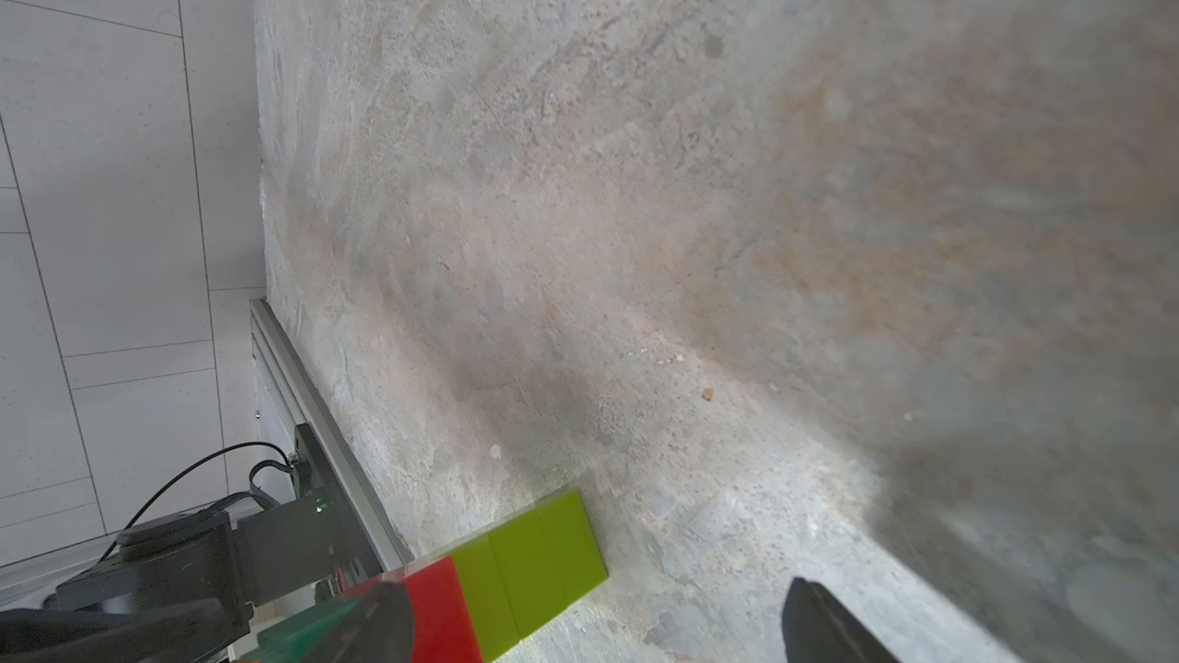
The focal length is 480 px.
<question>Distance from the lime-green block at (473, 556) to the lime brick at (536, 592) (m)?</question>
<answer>0.025m.</answer>
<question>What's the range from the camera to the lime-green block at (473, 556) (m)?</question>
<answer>0.147m.</answer>
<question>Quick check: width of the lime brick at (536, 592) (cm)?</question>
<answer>1.7cm.</answer>
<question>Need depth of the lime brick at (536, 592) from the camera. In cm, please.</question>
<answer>15.6cm.</answer>
